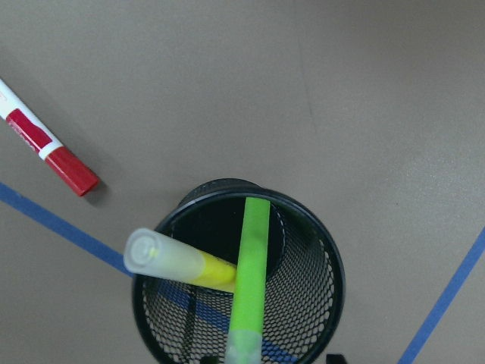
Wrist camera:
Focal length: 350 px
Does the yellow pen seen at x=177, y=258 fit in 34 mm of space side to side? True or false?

True

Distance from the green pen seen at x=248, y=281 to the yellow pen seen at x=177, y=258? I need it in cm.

Around 4.1 cm

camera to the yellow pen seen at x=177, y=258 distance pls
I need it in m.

Around 0.136 m

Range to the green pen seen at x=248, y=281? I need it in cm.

Around 16.0 cm

